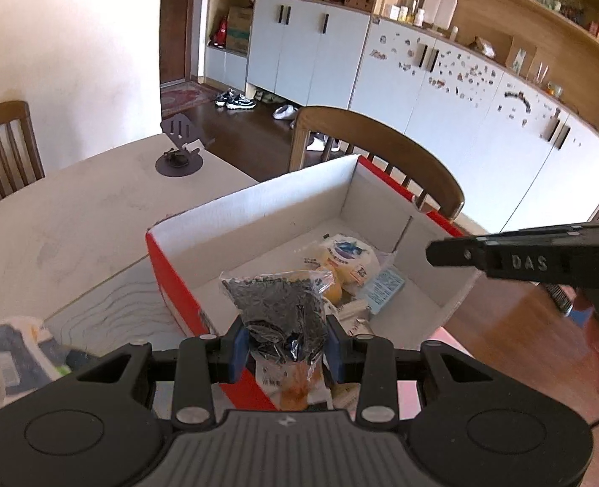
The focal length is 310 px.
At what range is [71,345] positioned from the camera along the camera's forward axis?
0.849 ft

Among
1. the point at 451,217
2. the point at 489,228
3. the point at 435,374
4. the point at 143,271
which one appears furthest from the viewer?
the point at 489,228

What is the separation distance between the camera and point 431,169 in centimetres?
62.5

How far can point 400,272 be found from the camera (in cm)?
41.5

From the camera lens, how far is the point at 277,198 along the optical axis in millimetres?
344

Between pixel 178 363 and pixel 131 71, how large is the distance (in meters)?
1.285

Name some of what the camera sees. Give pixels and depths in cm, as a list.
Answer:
- red box (171, 273): 23.0 cm

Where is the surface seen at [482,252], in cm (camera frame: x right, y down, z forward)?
(10.1, 0.4, 15.3)

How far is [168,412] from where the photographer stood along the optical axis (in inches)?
9.56

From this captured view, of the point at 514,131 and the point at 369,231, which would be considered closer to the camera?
the point at 369,231

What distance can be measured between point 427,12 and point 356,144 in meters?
1.578

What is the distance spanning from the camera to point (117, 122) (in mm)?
1053

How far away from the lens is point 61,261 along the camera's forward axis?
1.066 feet

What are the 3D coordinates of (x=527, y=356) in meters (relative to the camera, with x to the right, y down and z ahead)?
(1.186, 0.576, 1.241)

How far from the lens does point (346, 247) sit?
357 millimetres

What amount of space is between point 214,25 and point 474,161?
97.43 inches

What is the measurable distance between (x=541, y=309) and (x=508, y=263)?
6.470ft

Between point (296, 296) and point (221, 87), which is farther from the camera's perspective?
point (221, 87)
